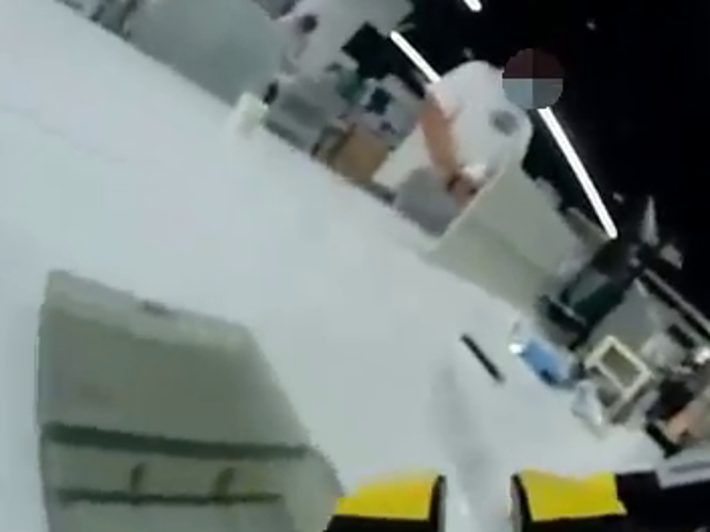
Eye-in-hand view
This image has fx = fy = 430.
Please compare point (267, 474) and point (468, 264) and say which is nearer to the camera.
point (267, 474)
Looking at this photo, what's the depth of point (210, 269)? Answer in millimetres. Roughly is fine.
415 millimeters
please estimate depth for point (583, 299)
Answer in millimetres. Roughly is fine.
1819 millimeters
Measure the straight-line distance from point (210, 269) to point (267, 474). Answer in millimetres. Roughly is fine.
237 millimeters
